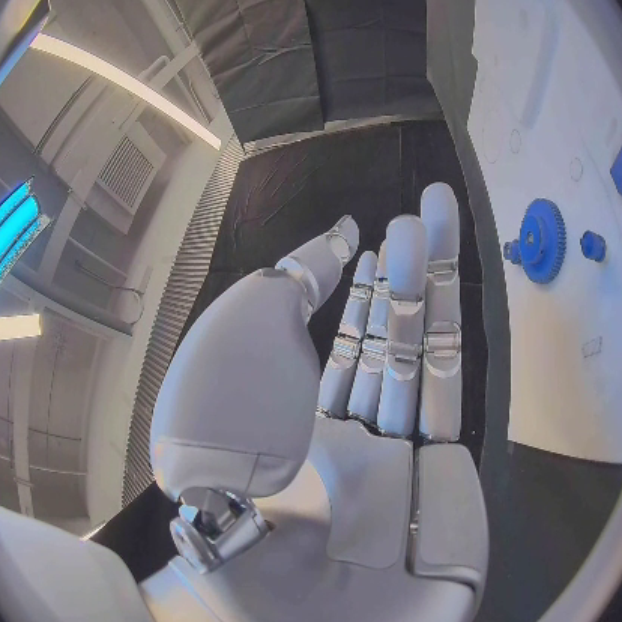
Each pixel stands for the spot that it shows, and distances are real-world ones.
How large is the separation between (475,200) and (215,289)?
1.176m

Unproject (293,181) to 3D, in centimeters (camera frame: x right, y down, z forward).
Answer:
(-9.4, -57.8, 104.5)

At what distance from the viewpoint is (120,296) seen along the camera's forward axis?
145.0cm

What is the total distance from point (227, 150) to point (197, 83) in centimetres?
147.7

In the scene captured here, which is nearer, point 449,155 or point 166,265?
point 449,155

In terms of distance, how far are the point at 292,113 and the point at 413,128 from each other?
2.393 feet

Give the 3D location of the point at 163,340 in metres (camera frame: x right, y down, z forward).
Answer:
(-1.091, 0.185, 1.275)

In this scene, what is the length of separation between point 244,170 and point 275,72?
1.920 ft

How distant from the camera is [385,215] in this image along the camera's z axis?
781 millimetres

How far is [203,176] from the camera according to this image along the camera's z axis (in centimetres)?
157.5

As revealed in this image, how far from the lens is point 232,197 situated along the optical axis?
4.086 ft

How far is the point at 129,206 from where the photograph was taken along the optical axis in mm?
1372

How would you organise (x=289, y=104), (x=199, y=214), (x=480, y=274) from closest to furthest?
(x=480, y=274) < (x=289, y=104) < (x=199, y=214)

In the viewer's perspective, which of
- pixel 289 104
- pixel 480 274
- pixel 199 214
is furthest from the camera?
pixel 199 214

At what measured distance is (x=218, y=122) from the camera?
1858 mm

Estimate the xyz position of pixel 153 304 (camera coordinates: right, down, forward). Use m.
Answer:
(-1.292, -0.032, 1.392)

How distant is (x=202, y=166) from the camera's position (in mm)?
1636

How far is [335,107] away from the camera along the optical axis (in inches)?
39.03

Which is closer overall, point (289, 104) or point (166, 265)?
point (289, 104)

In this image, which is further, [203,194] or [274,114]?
[203,194]

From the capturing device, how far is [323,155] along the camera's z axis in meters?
1.012

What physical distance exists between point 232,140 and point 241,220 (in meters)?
0.994

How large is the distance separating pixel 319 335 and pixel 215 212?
45.56 inches
